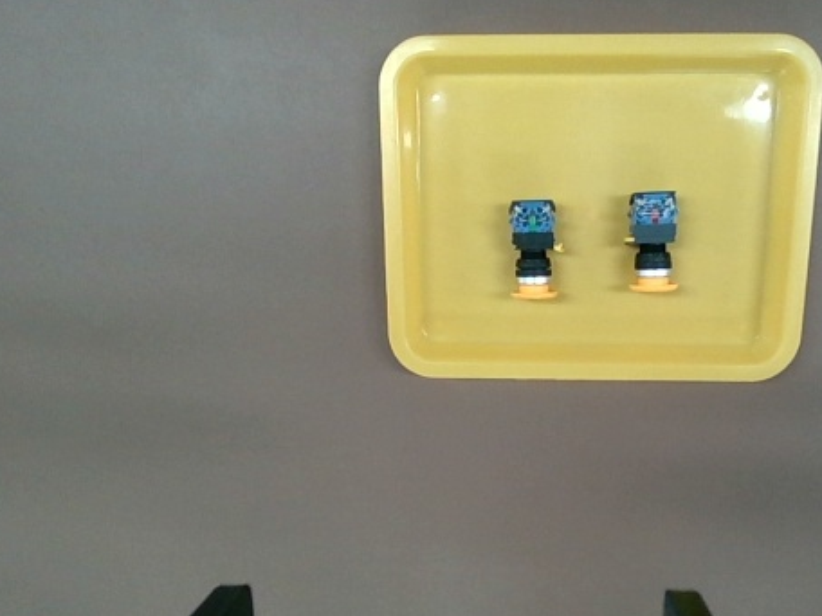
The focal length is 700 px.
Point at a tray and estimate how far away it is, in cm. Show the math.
Position in the image: (581, 123)
Endpoints: (384, 207), (812, 207)
Apparent size = 812 - 384 = 428 px
True size ≈ 33.2 cm
Distance = focal length · true size / apparent size = 700 · 33.2 / 428 = 54.3 cm
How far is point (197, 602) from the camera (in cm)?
66.8
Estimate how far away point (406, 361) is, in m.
0.578
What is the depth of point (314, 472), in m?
0.632
